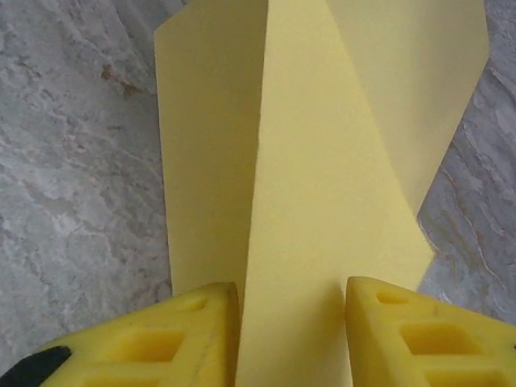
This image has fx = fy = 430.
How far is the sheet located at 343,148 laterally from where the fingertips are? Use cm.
1.1 right
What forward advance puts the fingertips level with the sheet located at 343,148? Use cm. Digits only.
1.5
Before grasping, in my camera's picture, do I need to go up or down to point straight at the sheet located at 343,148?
up
